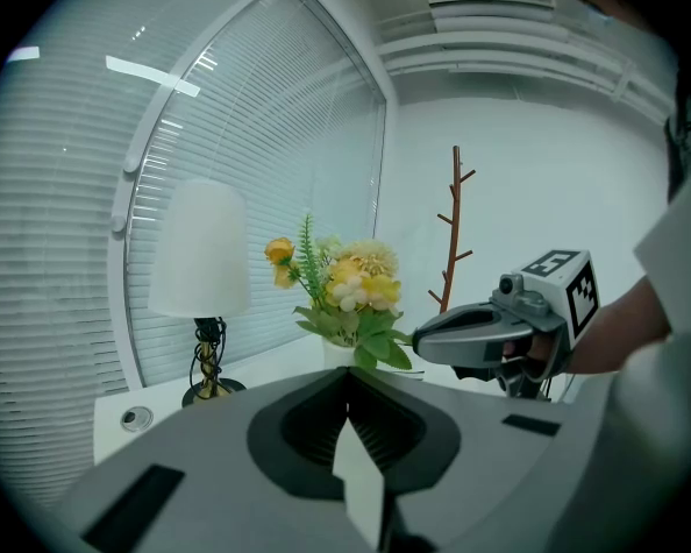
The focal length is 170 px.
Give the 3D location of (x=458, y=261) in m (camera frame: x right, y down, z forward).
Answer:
(0.640, -0.087, 0.893)

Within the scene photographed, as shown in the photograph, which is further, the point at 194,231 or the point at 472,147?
the point at 472,147

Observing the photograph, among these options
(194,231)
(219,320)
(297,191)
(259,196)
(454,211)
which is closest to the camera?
(194,231)

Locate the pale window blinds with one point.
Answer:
[65, 214]

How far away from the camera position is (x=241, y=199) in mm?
195

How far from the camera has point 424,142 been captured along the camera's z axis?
95.9 cm

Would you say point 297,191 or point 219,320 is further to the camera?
point 297,191

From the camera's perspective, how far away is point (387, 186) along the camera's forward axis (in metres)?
1.029

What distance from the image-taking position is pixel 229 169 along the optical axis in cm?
32.2

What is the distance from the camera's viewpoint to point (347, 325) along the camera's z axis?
0.180 m

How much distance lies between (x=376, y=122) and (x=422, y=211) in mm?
664

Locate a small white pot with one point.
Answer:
(333,352)

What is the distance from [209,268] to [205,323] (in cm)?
10.9

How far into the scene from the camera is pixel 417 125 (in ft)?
3.242

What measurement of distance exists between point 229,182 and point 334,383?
44.7cm

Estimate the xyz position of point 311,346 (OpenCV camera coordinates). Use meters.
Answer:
(-0.111, 0.227, 0.540)

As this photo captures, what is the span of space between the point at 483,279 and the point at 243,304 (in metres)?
1.102

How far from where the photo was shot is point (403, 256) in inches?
40.30

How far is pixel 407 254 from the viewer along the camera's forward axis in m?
1.010
